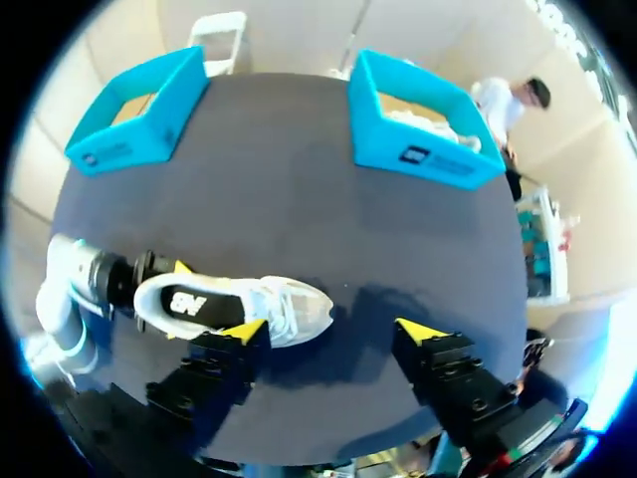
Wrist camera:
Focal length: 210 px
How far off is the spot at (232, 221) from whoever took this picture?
Roughly 0.332 meters from the viewpoint.
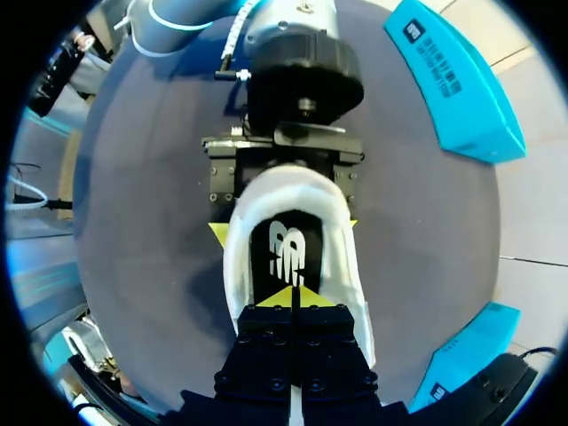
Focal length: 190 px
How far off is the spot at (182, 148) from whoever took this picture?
Roughly 0.173 meters from the viewpoint.
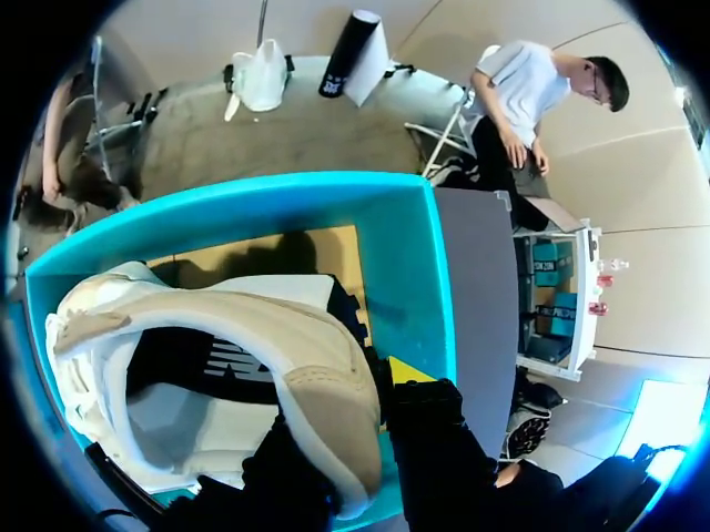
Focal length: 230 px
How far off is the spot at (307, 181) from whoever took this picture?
Roughly 0.113 meters from the viewpoint.
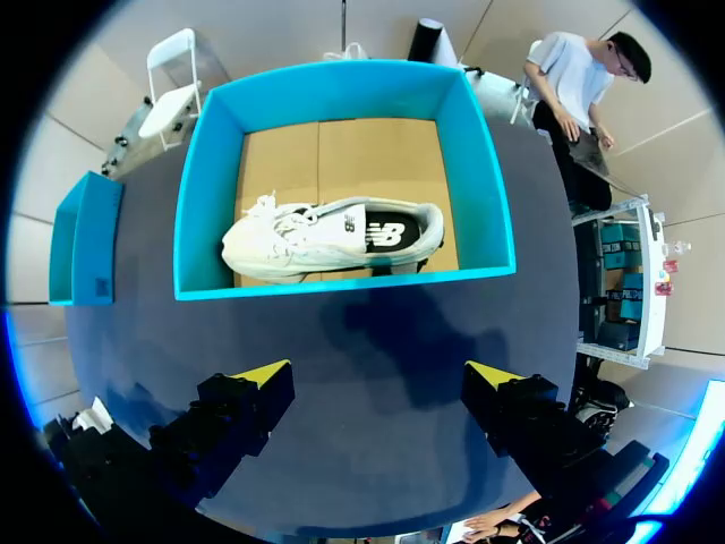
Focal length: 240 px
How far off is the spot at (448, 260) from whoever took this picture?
Roughly 0.360 meters from the viewpoint.
